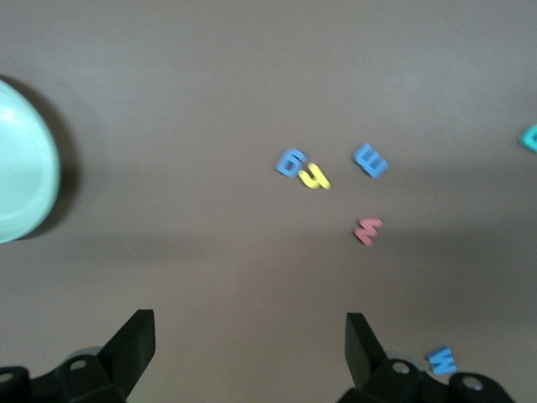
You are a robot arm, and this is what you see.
* **the round pale mint-green plate located at (28, 153) up/down from approach axis (gripper frame):** Up 104 millimetres
* **the round pale mint-green plate located at (28, 153) L/R of the jaws:** Left
* **the round pale mint-green plate located at (28, 153) approach-axis distance ahead of gripper:** 221 millimetres
